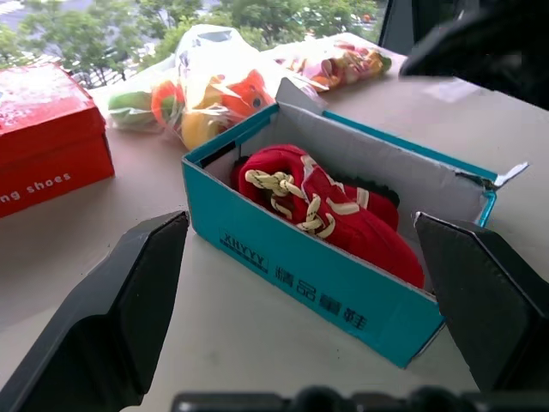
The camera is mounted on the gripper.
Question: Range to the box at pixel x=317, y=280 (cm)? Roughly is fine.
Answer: The z-distance from the camera to the box at pixel x=317, y=280 is 23 cm.

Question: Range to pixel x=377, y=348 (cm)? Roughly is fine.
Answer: The z-distance from the camera to pixel x=377, y=348 is 23 cm.

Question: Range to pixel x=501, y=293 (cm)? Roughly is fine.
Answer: The z-distance from the camera to pixel x=501, y=293 is 7 cm.

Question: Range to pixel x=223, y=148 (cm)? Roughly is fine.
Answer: The z-distance from the camera to pixel x=223, y=148 is 29 cm.

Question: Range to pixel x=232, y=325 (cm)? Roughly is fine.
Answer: The z-distance from the camera to pixel x=232, y=325 is 24 cm.

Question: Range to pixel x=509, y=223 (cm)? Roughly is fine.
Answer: The z-distance from the camera to pixel x=509, y=223 is 33 cm.

